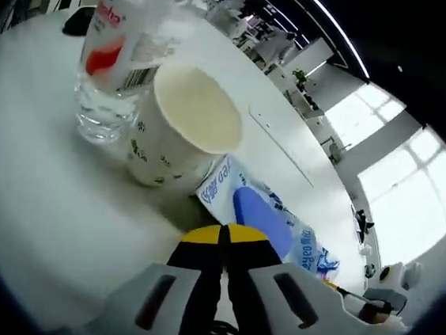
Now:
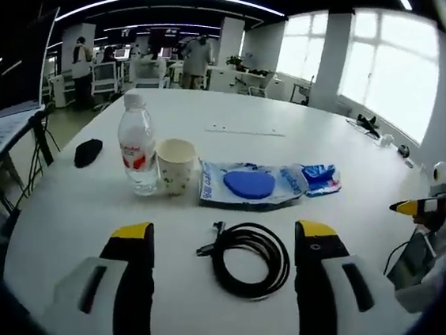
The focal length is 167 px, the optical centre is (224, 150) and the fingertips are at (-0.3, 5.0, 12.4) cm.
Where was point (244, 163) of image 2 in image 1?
[271, 191]
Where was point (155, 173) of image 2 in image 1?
[127, 113]
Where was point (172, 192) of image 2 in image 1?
[136, 177]
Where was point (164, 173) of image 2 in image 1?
[139, 129]
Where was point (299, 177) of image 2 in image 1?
[316, 260]
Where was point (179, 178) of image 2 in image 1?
[159, 167]
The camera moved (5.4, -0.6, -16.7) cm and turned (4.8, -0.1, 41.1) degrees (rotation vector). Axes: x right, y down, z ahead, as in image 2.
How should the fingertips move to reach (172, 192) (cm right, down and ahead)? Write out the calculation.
Same point in image 1: (136, 177)
Lens distortion: significant, but it mostly cancels in the depth
With the camera's turn undone = (136, 177) rotated by (-4.8, 0.1, -41.1) degrees = (179, 244)
Shift in y = 244 − 192 = 52 px
Pixels from centre = 244 − 150 = 94 px
Depth = (focal length × move down − pixels from centre × move ahead) ÷ shift = (167 × (-0.6) − 94 × (-16.7)) ÷ 52 = (-100.2 − (-1569.8)) ÷ 52 = 1469.6 ÷ 52 = 28.3 cm
Right of the camera ≈ -9.3 cm
Down from the camera ≈ 7.6 cm
Offset = (right, down, depth) − fingertips = (-9.3, 7.6, 28.3) − (-0.3, 5.0, 12.4) = (-9.0, 2.6, 15.9) cm
Would the fingertips close on that exact spot? no
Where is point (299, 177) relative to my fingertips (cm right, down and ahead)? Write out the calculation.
Same point in image 1: (316, 260)
Lens distortion: too large to triangulate
Estimated depth ≈ 33.4 cm
Right of the camera ≈ 16.2 cm
Down from the camera ≈ 6.0 cm
Offset = (right, down, depth) − fingertips = (16.2, 6.0, 33.4) − (-0.3, 5.0, 12.4) = (16.5, 1.0, 21.0) cm
Would the fingertips close on that exact spot? no
